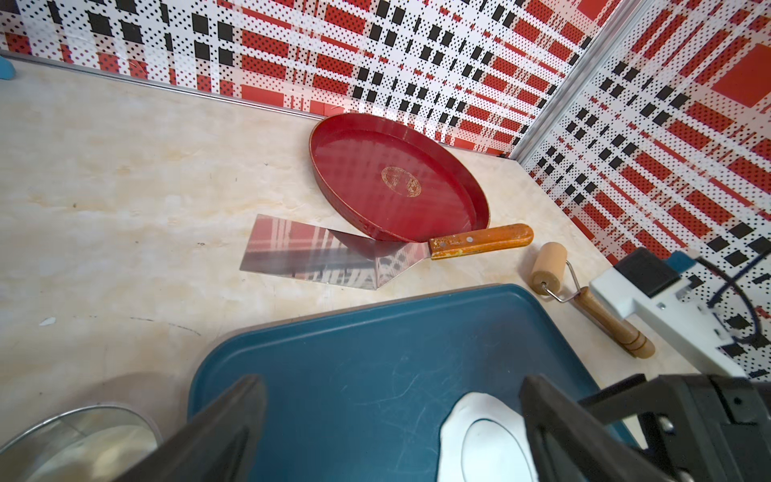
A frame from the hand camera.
(1) If the gripper closed right now aiming at the wooden roller @ column 547, row 273, on which side of the wooden roller @ column 547, row 273, from the camera's view, would the gripper close, left or right?
(a) right (b) left
Solution: (b) left
(2) Of the statements the wooden roller @ column 547, row 273 is nearer or the white dough @ column 483, row 437 is nearer, regarding closeness to the lens, which one is an error?
(a) the wooden roller is nearer (b) the white dough is nearer
Solution: (a) the wooden roller is nearer
(3) To stretch a string straight from the camera to one object, which needs the longer string, the wooden roller @ column 547, row 273 or the white dough @ column 483, row 437?
(a) the wooden roller (b) the white dough
Solution: (a) the wooden roller
